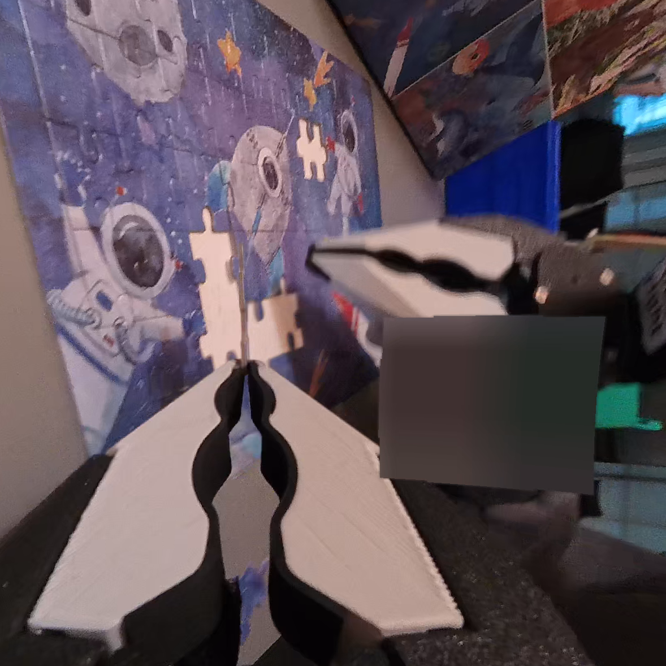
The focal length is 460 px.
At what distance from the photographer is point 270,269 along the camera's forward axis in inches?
9.50

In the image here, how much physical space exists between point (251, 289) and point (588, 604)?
1.088ft

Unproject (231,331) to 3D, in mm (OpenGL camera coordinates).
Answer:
(-49, 0, -208)

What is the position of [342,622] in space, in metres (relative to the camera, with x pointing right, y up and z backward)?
(0.001, -0.042, -0.061)

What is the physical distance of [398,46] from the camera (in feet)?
1.23

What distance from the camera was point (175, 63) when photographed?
0.19 metres

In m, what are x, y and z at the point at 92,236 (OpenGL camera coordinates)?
(-0.080, 0.031, -0.145)

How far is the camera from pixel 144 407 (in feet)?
0.51

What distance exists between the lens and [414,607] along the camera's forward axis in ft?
0.21

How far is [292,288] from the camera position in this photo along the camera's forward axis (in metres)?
0.26

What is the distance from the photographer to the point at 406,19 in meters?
0.36

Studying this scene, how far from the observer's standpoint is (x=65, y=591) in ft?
0.18

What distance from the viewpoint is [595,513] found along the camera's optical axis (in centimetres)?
428.7
